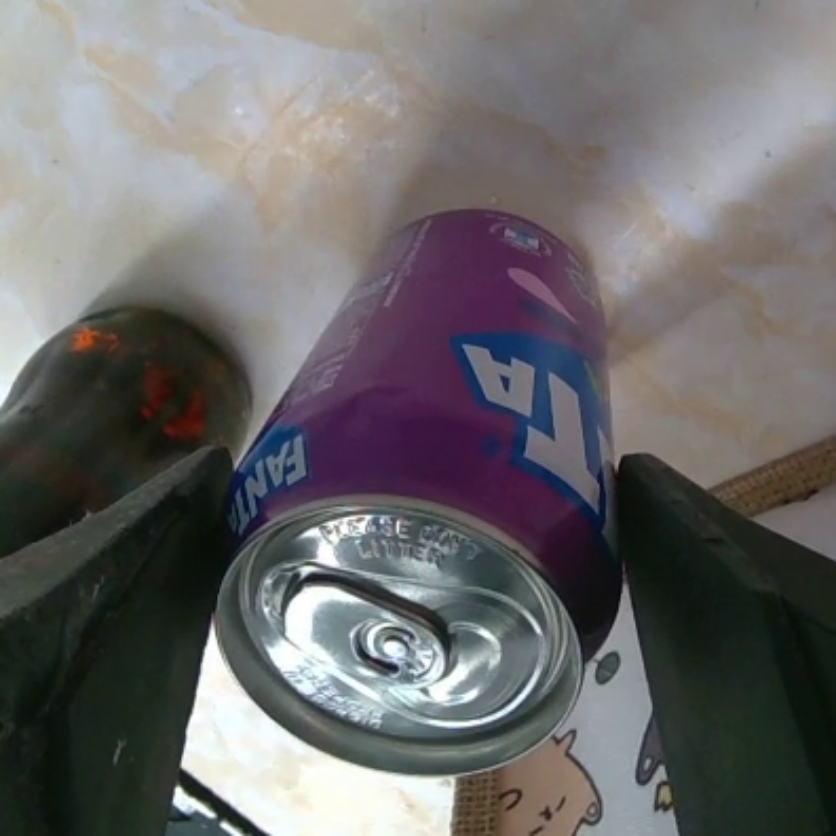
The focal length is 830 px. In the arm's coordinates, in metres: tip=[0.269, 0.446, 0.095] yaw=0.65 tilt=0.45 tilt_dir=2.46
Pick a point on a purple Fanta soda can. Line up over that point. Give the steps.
Purple Fanta soda can: pixel (419, 600)
Spot straight below the gripper: (428, 450)
Gap right in the image ~ 0.004 m
Gap up in the image ~ 0.000 m
Image right, in the arm's axes = (cos(yaw), sin(yaw)) = (cos(0.65), sin(0.65)) = (0.796, 0.605)
Image up, in the arm's axes = (-sin(yaw), cos(yaw)) = (-0.605, 0.796)
Move = gap right * image right + gap up * image up = 0.004 * (0.796, 0.605) + 0.000 * (-0.605, 0.796) = (0.003, 0.002) m
Target = tip + move = (0.269, 0.446) + (0.003, 0.002) = (0.272, 0.448) m
Distance to move = sqrt(0.003**2 + 0.002**2) = 0.004 m
Lined up before the move (within 0.02 m)? 0.004 < 0.02, so yes
